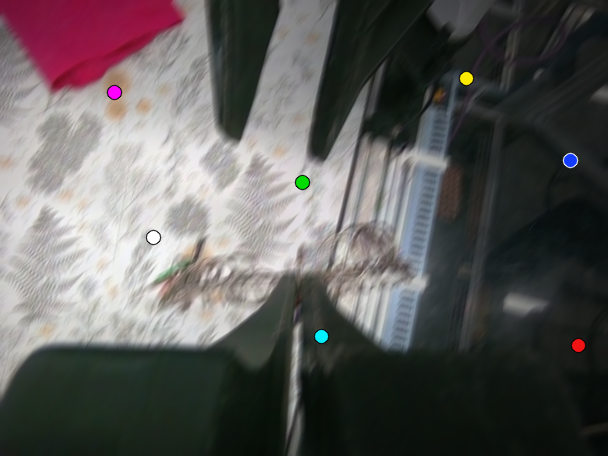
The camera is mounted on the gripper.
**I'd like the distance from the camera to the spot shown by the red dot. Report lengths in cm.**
Approximately 53.2 centimetres.

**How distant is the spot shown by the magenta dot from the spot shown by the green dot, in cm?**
Approximately 30.8 centimetres.

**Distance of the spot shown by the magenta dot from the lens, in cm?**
Approximately 53.7 centimetres.

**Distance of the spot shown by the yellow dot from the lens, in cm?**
Approximately 58.9 centimetres.

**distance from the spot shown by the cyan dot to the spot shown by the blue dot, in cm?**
Approximately 66.7 centimetres.

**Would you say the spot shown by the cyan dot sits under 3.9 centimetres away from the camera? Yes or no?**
No.

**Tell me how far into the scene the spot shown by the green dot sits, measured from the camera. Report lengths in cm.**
Approximately 53.7 centimetres.

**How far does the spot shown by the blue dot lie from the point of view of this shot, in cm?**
Approximately 58.2 centimetres.

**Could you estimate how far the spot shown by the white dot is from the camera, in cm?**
Approximately 50.9 centimetres.

